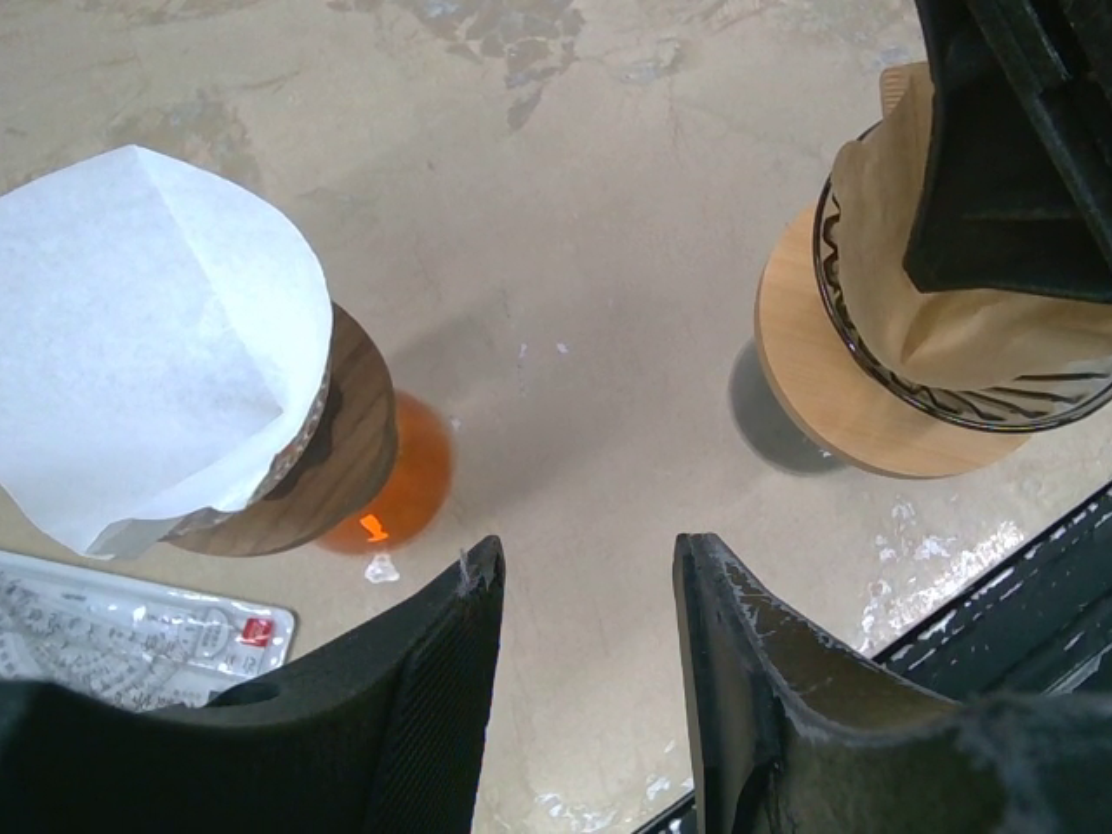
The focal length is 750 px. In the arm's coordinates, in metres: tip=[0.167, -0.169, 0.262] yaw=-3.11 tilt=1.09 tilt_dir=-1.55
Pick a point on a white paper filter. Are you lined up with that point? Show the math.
White paper filter: pixel (113, 317)
Going straight down, the gripper lands at: (609, 593)
Gap right in the image ~ -0.145 m
Gap up in the image ~ 0.070 m
Image right, in the arm's axes = (cos(yaw), sin(yaw)) = (cos(-3.11), sin(-3.11)) = (-1.000, -0.032)
Image up, in the arm's axes = (-sin(yaw), cos(yaw)) = (0.032, -1.000)
Move = gap right * image right + gap up * image up = -0.145 * (-1.000, -0.032) + 0.070 * (0.032, -1.000) = (0.147, -0.065) m
Goal = tip + move = (0.167, -0.169) + (0.147, -0.065) = (0.314, -0.234) m
Distance to move = sqrt(0.147**2 + (-0.065)**2) = 0.161 m
Lined up (within 0.02 m)? 0.161 >= 0.02, so no
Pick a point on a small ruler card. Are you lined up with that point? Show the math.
Small ruler card: pixel (148, 643)
Going straight down, the gripper lands at: (609, 593)
Gap right in the image ~ -0.230 m
Gap up in the image ~ -0.028 m
Image right, in the arm's axes = (cos(yaw), sin(yaw)) = (cos(-3.11), sin(-3.11)) = (-1.000, -0.032)
Image up, in the arm's axes = (-sin(yaw), cos(yaw)) = (0.032, -1.000)
Move = gap right * image right + gap up * image up = -0.230 * (-1.000, -0.032) + (-0.028) * (0.032, -1.000) = (0.229, 0.035) m
Goal = tip + move = (0.167, -0.169) + (0.229, 0.035) = (0.396, -0.134) m
Distance to move = sqrt(0.229**2 + 0.035**2) = 0.232 m
Lined up (within 0.02 m)? 0.232 >= 0.02, so no
